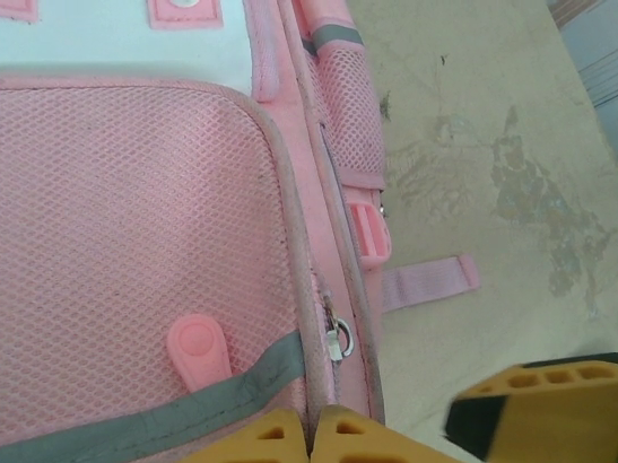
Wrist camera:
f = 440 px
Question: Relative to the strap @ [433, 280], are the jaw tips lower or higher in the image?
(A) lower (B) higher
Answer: A

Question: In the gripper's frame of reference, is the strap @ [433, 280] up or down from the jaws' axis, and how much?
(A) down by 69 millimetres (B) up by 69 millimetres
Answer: A

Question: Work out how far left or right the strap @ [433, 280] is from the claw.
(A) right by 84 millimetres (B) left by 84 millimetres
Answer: A

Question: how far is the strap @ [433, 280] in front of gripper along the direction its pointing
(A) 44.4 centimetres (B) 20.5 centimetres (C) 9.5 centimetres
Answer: B

